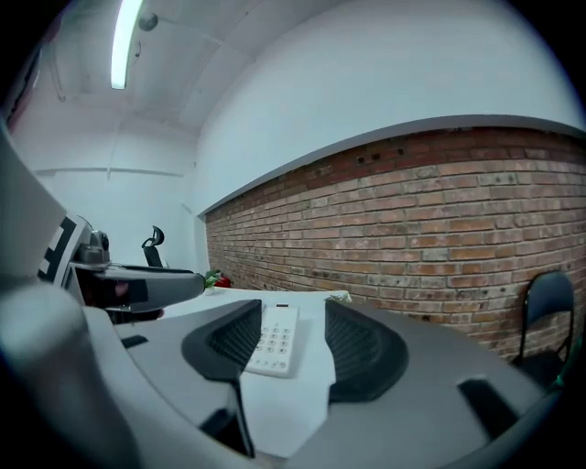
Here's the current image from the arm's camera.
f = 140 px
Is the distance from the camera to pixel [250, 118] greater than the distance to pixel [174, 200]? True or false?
false

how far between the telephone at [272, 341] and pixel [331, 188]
around 0.70 m

